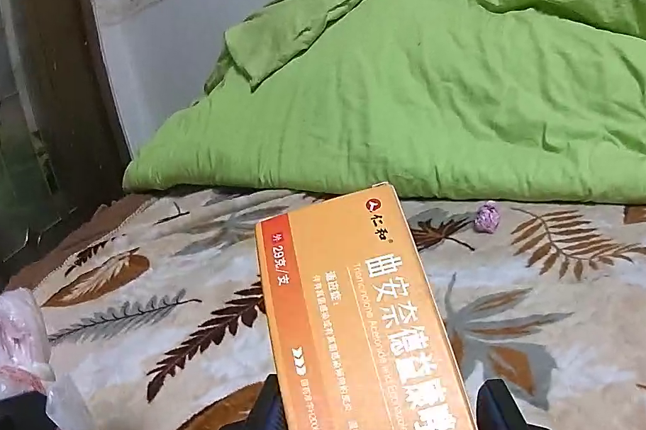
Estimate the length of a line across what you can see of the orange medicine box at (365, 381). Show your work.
Physical span ≈ 4.5 cm
Endpoints: (284, 405), (452, 356)
Span in the image = √((452 − 284)² + (405 − 356)²) = 175 px
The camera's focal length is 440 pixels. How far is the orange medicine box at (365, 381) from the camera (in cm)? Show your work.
Distance from the camera = focal length × physical span ÷ span in the image = 440 × 4.5 ÷ 175 = 11.3 cm
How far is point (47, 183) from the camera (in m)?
0.87
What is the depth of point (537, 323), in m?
0.33
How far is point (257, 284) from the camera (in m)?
0.42
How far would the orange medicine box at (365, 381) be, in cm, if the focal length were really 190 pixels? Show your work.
Distance from the camera = focal length × physical span ÷ span in the image = 190 × 4.5 ÷ 175 = 4.9 cm
